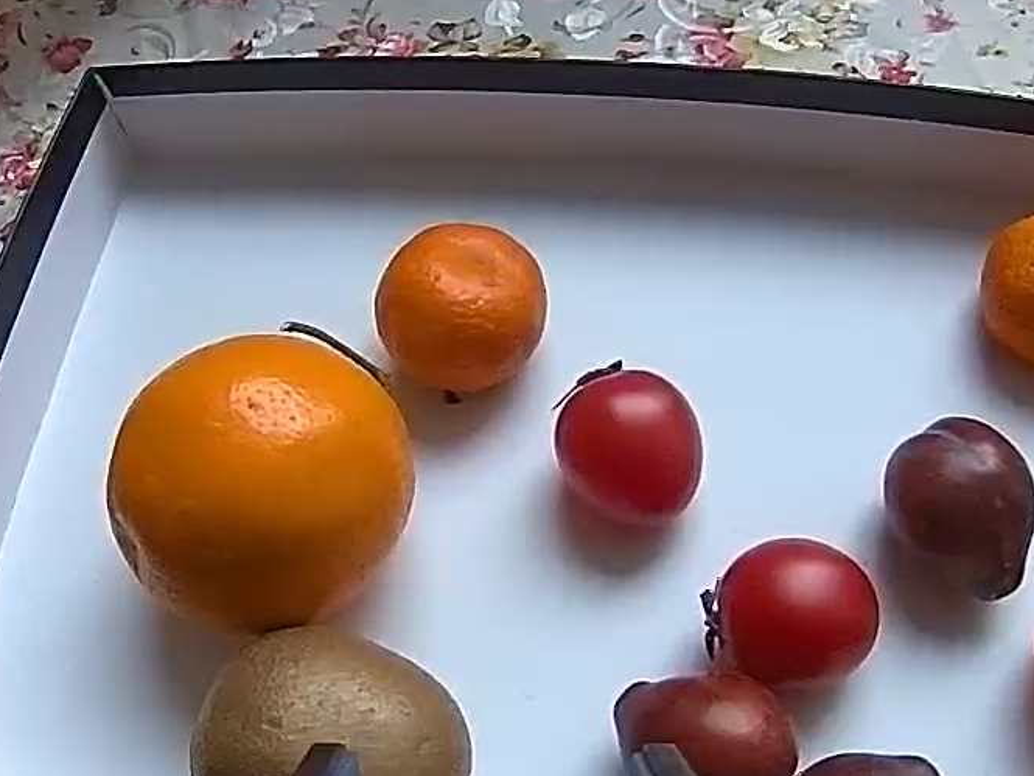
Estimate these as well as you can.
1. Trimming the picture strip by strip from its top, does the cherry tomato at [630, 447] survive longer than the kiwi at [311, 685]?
no
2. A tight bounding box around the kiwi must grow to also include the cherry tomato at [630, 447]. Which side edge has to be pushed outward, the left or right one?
right
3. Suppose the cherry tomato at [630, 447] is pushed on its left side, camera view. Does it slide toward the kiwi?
no
